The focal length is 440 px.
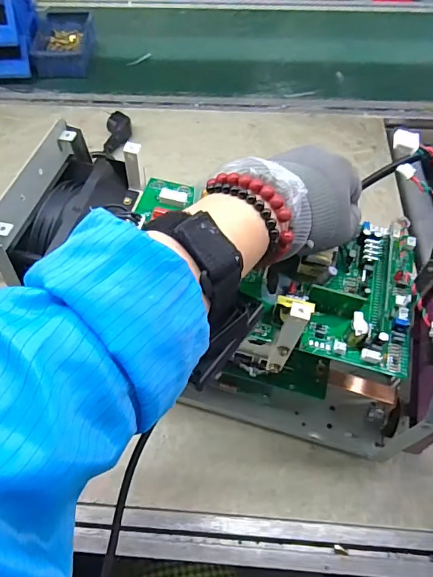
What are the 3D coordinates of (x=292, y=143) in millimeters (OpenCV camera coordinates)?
(118, -228, 694)

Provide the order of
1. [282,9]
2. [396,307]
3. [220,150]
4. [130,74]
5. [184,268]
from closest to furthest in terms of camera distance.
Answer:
1. [184,268]
2. [396,307]
3. [220,150]
4. [130,74]
5. [282,9]

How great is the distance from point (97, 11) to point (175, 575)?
1001 millimetres

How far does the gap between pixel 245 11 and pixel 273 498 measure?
0.92m

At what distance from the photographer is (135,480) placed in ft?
1.43

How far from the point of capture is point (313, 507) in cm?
43.5

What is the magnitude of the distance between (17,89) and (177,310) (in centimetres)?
76.5

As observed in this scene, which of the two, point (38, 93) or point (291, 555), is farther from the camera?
point (38, 93)

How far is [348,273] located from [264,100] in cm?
51.1

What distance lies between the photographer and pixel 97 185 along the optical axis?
367mm

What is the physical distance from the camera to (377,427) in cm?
45.2

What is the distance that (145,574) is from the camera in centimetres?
54.1

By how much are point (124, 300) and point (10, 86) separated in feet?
2.54

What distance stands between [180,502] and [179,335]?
30.1 centimetres

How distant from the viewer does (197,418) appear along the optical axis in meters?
0.48

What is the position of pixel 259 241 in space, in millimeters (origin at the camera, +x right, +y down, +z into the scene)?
(24, -27, 247)

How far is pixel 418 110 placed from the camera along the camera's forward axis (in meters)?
0.75

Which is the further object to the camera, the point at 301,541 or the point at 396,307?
the point at 301,541

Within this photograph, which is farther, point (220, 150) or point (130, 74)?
point (130, 74)

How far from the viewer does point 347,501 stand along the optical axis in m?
0.44

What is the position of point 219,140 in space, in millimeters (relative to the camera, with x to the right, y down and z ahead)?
(4, -239, 706)

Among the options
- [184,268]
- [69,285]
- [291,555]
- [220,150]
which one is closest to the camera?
[69,285]

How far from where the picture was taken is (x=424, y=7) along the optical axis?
0.91 m
